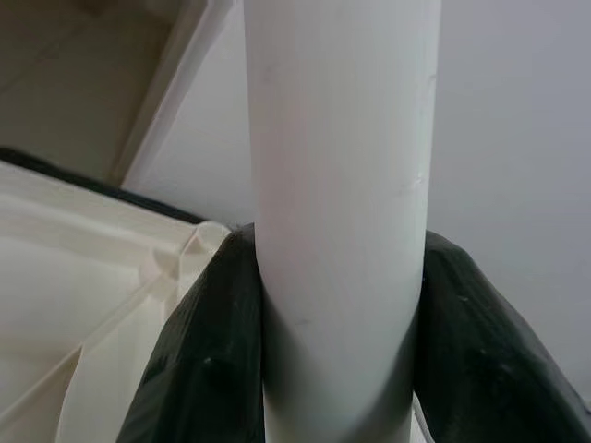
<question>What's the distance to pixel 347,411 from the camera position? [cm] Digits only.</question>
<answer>6.7</answer>
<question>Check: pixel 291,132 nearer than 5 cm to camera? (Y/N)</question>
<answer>N</answer>
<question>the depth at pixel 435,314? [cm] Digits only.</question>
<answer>6.4</answer>
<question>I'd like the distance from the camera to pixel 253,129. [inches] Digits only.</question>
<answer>2.7</answer>
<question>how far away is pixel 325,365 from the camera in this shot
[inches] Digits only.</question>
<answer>2.6</answer>
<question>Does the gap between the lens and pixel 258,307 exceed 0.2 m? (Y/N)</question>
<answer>N</answer>
